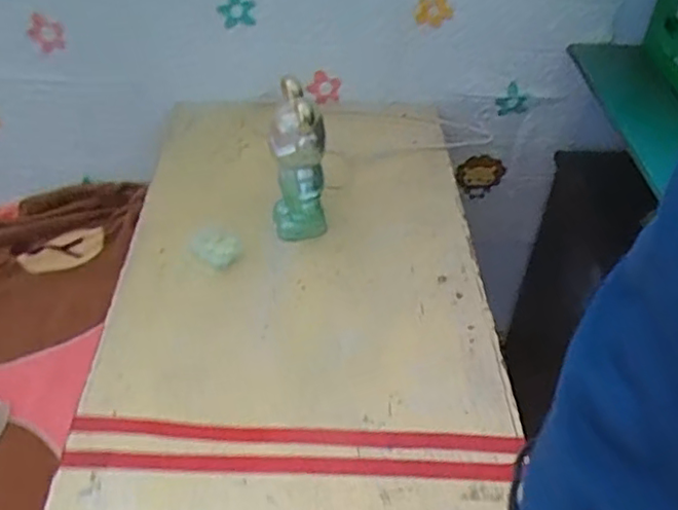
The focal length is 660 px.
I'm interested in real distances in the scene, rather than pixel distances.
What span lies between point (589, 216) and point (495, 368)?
0.490 metres

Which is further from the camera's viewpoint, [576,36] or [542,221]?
[542,221]

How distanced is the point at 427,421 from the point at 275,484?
14.5cm

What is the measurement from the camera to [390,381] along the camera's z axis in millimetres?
618

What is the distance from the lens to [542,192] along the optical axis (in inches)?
45.33

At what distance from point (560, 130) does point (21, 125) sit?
0.856 meters

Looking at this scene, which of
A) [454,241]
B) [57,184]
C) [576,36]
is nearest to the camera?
[454,241]

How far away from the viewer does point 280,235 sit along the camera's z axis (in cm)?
76.8

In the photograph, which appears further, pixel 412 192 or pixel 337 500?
pixel 412 192

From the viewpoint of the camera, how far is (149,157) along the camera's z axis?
3.725 feet

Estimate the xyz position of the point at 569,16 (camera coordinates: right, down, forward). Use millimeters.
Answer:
(333, -344, 954)

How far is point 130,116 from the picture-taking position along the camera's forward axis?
3.543 ft

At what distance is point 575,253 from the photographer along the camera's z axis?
1044 millimetres

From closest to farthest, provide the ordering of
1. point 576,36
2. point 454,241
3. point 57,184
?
point 454,241 < point 576,36 < point 57,184

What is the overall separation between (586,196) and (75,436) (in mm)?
806

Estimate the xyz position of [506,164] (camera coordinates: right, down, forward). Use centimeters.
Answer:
(28.2, -15.3, 110.9)

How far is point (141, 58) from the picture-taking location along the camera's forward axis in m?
0.950

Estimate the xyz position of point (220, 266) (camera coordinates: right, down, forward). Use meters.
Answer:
(-0.129, 0.013, 0.718)

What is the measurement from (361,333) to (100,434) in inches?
10.26

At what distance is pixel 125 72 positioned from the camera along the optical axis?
97.1 cm

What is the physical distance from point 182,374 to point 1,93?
2.001 feet

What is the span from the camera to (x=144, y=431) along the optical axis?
578 millimetres
